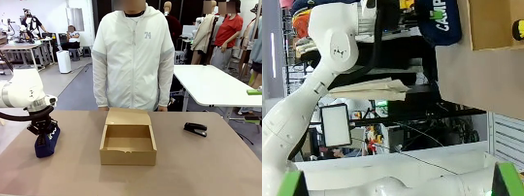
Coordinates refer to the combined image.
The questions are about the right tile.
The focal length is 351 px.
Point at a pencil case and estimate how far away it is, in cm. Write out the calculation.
Location: (434, 8)
Edges: (417, 11), (457, 5)
Span in pixels = sqrt((457 - 417)^2 + (11 - 5)^2) = 40 px
True span: about 10.9 cm
Depth = focal length * true span / span in pixels = 351 * 10.9 / 40 = 95.6 cm
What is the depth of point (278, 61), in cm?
685.2
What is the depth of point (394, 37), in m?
2.182
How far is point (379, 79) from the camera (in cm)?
214.2
